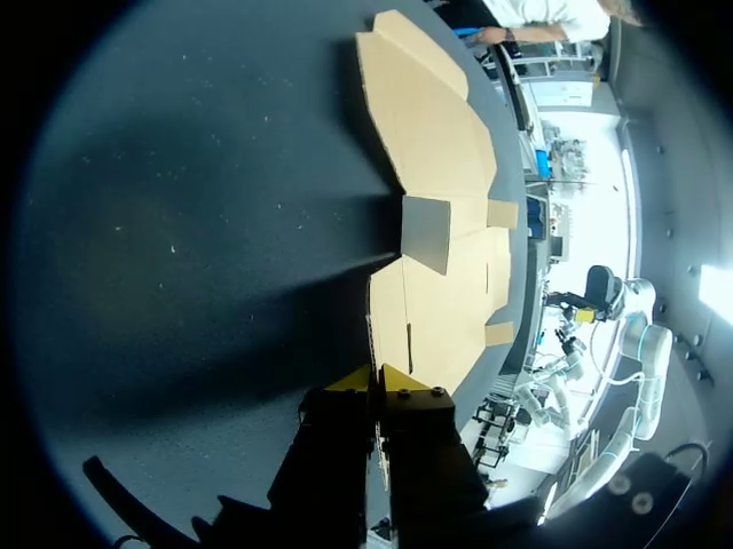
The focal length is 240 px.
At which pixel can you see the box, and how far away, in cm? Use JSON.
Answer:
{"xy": [441, 207], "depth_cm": 12.1}

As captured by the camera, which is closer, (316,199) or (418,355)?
(316,199)

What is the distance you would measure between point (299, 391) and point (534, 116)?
1.74 metres

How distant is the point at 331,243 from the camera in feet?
0.38

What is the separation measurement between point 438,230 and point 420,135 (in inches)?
3.40

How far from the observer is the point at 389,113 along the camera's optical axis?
0.13m

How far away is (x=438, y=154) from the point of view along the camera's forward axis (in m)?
0.17

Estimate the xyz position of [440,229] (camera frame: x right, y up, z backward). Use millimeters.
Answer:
(34, 29, -124)

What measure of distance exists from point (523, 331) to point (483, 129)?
1.14 m

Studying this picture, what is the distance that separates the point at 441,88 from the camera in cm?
17.4

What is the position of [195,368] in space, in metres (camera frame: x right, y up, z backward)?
(-0.070, -0.033, -0.069)

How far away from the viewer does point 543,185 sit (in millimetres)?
3088

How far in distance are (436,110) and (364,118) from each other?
3.75 inches

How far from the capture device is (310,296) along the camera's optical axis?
0.11 metres

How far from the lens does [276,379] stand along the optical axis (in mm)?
97

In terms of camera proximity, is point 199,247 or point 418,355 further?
point 418,355

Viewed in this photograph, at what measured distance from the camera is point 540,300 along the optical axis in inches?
52.96

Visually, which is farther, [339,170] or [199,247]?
[339,170]
